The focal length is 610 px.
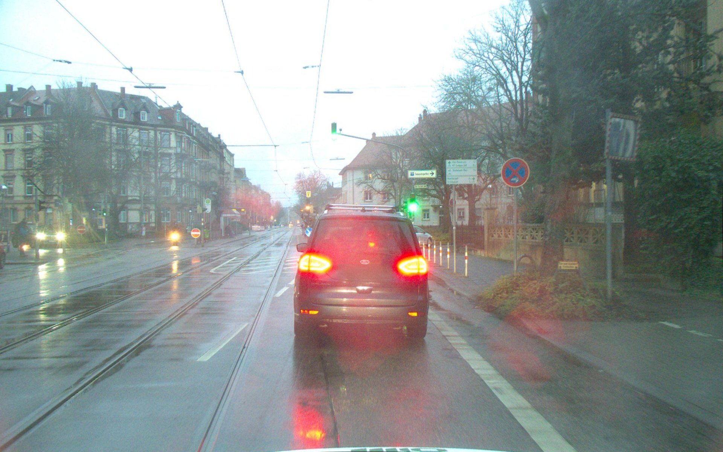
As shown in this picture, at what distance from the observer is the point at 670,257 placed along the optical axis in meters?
13.0

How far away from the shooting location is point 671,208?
12710 millimetres

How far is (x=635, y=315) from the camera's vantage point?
32.2 feet

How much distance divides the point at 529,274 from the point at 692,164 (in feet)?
12.9

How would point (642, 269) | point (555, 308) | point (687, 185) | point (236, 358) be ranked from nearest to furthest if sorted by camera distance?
point (236, 358) < point (555, 308) < point (687, 185) < point (642, 269)

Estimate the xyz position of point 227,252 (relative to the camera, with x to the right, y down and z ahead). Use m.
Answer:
(-9.84, 2.04, 42.72)

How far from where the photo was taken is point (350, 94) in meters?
34.7

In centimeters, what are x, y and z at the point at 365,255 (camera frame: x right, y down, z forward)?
(-3, 39, 750)

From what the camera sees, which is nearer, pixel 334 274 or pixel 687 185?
pixel 334 274

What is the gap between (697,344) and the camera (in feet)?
26.2

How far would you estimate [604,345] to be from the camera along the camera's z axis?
8338 mm

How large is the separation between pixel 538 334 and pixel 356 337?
3452mm

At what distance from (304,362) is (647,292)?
8.75 m

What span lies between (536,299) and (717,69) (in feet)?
27.7

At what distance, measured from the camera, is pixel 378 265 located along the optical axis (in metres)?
7.53

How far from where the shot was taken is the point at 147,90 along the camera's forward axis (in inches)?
1313

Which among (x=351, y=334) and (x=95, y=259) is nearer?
(x=351, y=334)

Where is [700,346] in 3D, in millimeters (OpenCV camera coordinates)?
(4252, 1510, 7752)

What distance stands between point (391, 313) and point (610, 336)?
351 centimetres

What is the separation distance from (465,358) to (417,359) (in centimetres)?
62

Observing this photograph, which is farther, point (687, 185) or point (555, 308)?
point (687, 185)

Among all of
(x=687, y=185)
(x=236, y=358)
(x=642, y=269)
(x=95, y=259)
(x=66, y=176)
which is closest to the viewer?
(x=236, y=358)

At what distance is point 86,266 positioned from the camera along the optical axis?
46.4 meters
